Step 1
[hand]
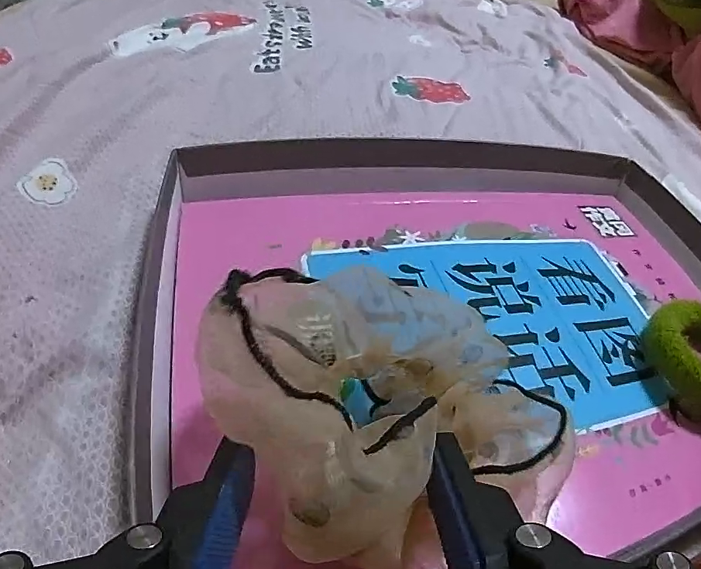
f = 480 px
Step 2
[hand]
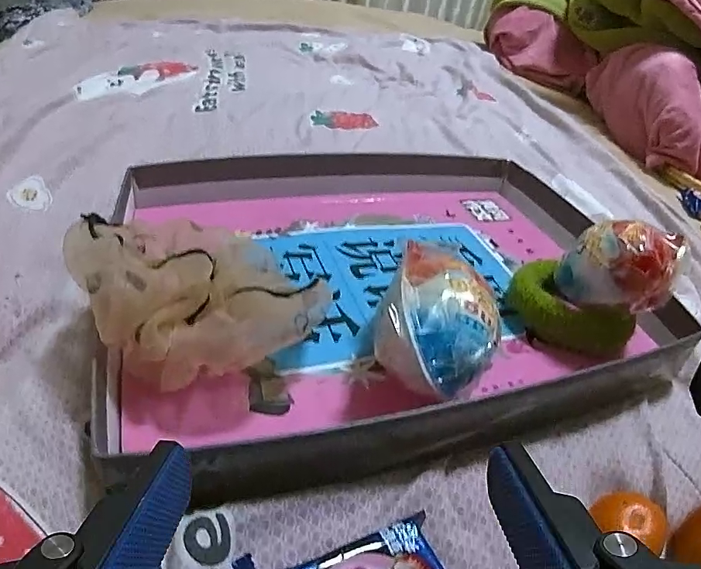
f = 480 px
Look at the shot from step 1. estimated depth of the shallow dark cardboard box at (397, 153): 26.3 cm
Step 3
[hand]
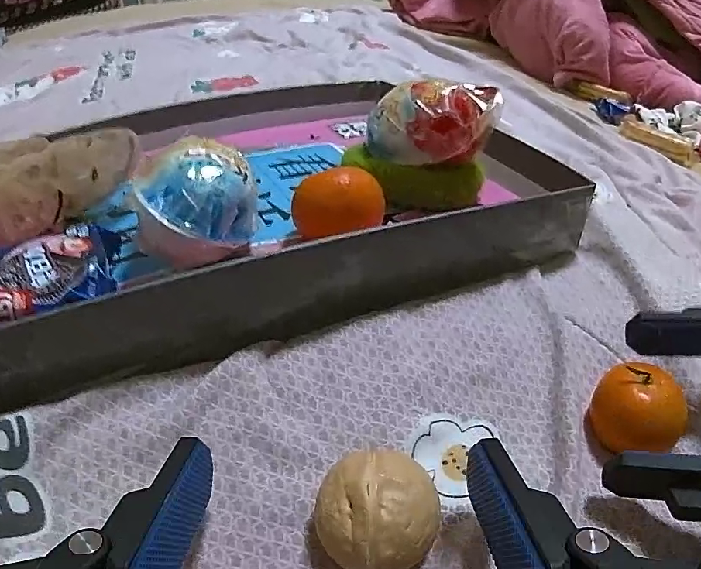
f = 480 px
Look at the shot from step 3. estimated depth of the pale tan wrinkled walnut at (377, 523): 10.2 cm
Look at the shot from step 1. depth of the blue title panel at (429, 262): 22.3 cm
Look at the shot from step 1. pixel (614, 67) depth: 55.5 cm
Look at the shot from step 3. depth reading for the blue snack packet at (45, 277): 14.7 cm
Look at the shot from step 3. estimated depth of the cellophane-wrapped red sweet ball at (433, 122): 21.6 cm
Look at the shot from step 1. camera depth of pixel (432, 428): 9.8 cm
